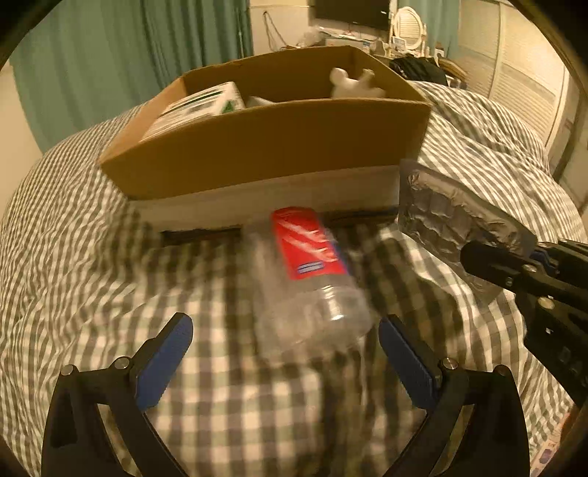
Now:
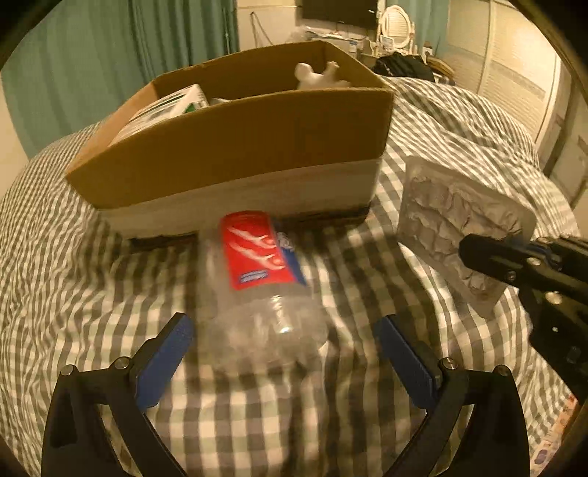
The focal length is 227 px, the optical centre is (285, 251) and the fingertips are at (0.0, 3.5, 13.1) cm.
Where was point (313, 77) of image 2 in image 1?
[349, 82]
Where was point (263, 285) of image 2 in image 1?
[320, 276]
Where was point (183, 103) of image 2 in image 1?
[222, 99]
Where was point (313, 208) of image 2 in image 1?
[348, 207]
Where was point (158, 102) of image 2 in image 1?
[193, 97]
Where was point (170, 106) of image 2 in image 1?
[209, 101]
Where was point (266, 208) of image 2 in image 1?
[310, 205]
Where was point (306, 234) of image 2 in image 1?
[340, 231]
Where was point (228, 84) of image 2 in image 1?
[262, 84]
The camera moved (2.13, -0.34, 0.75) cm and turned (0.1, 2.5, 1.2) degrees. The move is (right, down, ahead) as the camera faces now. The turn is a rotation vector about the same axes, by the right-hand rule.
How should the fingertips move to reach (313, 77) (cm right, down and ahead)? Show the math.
Match in image 1: (349, 82)
Lens distortion: too large to triangulate
Depth ≈ 13.8 cm
Right of the camera ≈ 2.2 cm
Down from the camera ≈ -13.7 cm
Offset = (right, down, depth) - fingertips = (2.2, -13.7, 13.8) - (0.0, 3.5, 13.1) = (2.2, -17.2, 0.7) cm
Between the fingers? no
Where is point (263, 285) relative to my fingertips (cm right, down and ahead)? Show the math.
Match in image 1: (320, 276)
Lens distortion: small
Without the rotation = (320, 276) rotated by (-0.1, -2.5, -1.2) degrees = (310, 276)
Disparity in x = 310 - 263 = 47 px
Pixels from centre = 310 - 285 = 25 px
Depth = (focal length * move right - pixels from centre * move ahead) / disparity = (227 * 2.13 - 25 * 0.75) / 47 = (483.51 - 18.75) / 47 = 464.76 / 47 = 9.9 cm
Right of the camera = (x - centre x) * depth / focal length = (263 - 285) * 9.9 / 227 = -1.0 cm
Down from the camera = (y - centre y) * depth / focal length = (285 - 251) * 9.9 / 227 = 1.5 cm
Offset = (right, down, depth) - fingertips = (-1.0, 1.5, 9.9) - (0.0, 3.5, 13.1) = (-1.0, -2.0, -3.2) cm
Between the fingers? no
